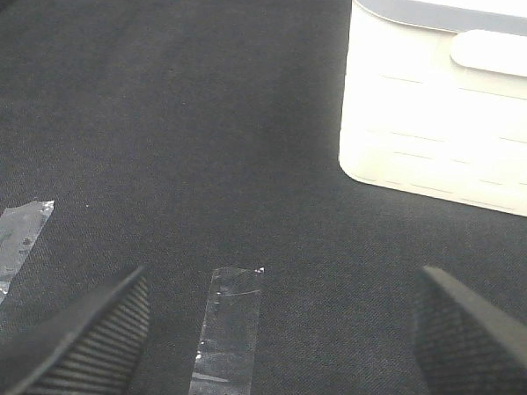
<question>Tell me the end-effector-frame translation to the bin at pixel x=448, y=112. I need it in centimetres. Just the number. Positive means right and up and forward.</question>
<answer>[13.8, 0.0, 24.5]</answer>
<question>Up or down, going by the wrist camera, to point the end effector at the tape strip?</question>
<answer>down</answer>
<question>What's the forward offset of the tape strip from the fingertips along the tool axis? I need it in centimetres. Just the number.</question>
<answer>18.4</answer>
